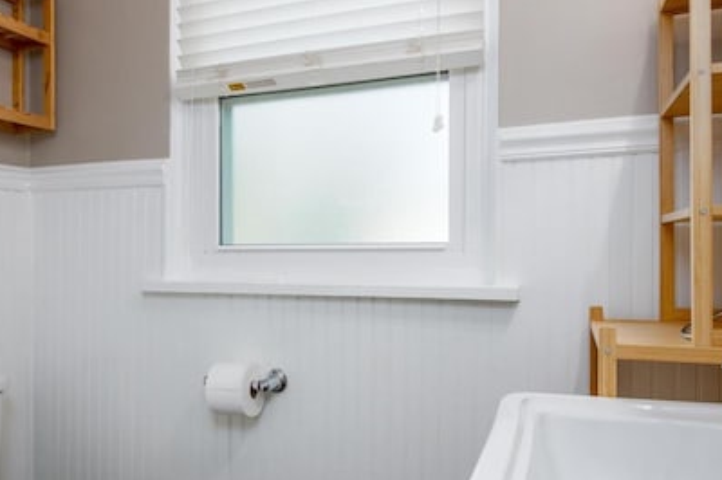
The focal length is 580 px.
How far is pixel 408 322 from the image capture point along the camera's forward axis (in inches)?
53.7

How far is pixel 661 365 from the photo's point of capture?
1.19 m

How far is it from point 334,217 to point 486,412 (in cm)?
63

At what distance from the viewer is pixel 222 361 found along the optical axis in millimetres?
1520

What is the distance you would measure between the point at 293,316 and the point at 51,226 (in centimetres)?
85

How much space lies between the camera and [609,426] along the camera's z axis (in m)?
0.84

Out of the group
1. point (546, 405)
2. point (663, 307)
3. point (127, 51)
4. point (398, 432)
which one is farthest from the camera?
point (127, 51)

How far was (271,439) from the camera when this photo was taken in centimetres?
147

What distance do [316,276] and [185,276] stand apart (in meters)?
0.40

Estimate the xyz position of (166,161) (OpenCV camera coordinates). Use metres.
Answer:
(-0.55, -0.22, 1.61)

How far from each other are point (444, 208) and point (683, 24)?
609mm

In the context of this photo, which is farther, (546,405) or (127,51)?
(127,51)

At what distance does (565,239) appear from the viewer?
4.13ft

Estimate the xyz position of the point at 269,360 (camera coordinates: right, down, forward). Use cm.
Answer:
(-24, 31, 148)

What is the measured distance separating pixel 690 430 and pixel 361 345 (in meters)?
0.74

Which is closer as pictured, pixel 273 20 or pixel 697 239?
pixel 697 239

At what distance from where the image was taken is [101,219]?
167 centimetres

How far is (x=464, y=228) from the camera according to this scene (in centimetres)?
140

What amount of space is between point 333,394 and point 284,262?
0.37 metres

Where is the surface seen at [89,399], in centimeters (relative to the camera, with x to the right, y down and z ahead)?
(-81, 48, 167)

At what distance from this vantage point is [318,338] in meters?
1.44

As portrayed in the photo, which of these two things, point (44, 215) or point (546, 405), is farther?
point (44, 215)

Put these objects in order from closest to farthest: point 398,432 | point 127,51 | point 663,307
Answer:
point 663,307
point 398,432
point 127,51
